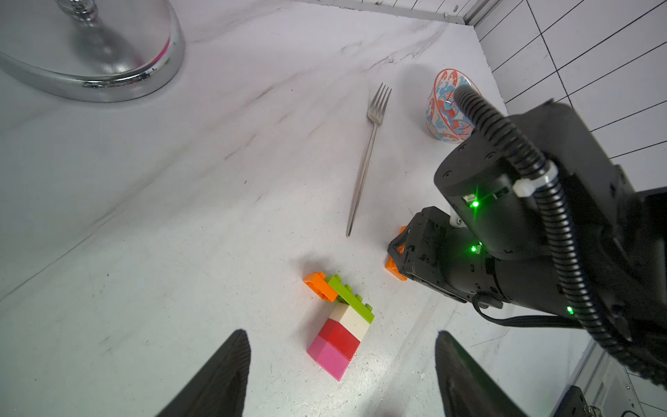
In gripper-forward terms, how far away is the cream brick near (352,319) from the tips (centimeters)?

10.5

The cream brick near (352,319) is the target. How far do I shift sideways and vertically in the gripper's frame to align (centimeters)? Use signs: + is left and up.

-0.8, -11.6

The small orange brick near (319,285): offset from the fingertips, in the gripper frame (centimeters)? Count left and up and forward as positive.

2.5, -8.1, 11.5

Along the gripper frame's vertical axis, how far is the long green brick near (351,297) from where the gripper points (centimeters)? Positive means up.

-10.0

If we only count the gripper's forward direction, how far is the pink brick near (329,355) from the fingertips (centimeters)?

7.9

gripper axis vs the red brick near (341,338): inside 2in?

No.

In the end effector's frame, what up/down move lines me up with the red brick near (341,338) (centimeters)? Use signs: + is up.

-12.4

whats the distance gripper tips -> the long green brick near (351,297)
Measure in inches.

6.1

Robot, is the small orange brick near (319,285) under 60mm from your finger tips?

No.

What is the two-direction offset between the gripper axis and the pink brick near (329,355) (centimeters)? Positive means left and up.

1.5, -13.0

